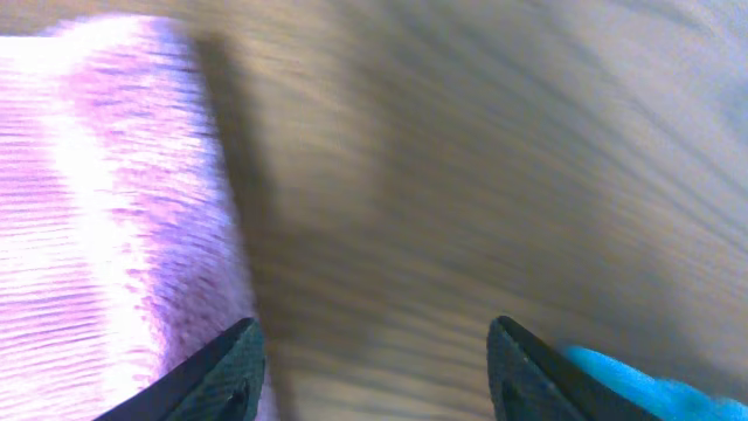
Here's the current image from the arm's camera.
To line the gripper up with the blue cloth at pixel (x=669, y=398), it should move 12 centimetres to the right and 6 centimetres down.
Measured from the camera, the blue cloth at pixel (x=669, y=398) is 15 centimetres away.
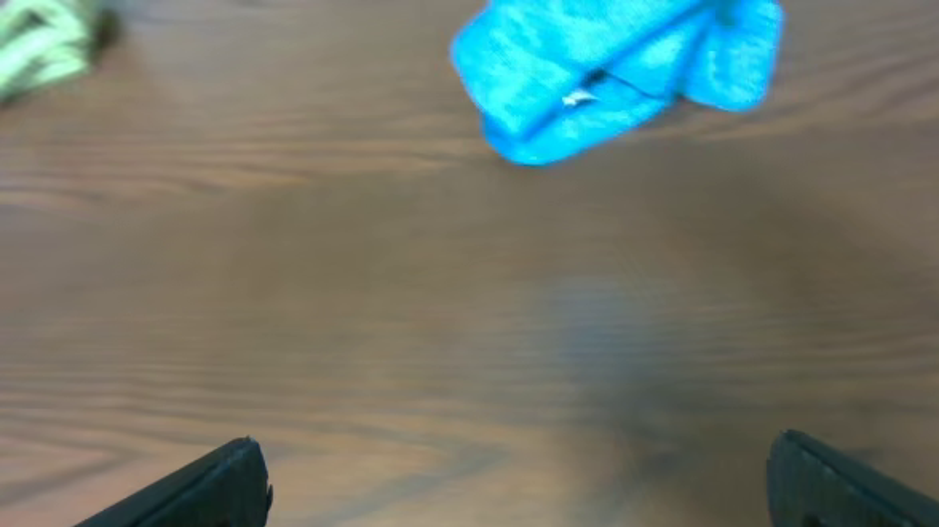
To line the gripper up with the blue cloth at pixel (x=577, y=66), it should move 4 centimetres to the right and 6 centimetres up.
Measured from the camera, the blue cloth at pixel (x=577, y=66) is 29 centimetres away.
